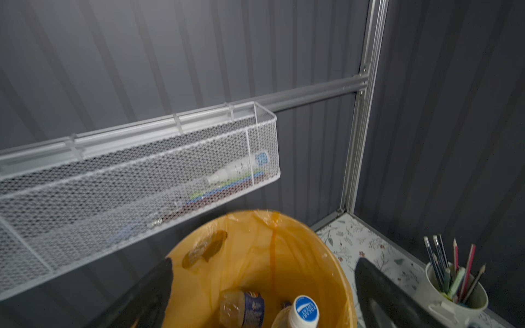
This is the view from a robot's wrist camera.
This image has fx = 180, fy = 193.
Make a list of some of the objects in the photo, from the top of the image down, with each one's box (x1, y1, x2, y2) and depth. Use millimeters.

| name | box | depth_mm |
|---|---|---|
| plastic bottle | [207, 151, 269, 184] | 329 |
| white pencil cup | [413, 263, 488, 328] | 390 |
| pencil | [447, 268, 465, 299] | 389 |
| plastic bottle | [219, 289, 281, 328] | 361 |

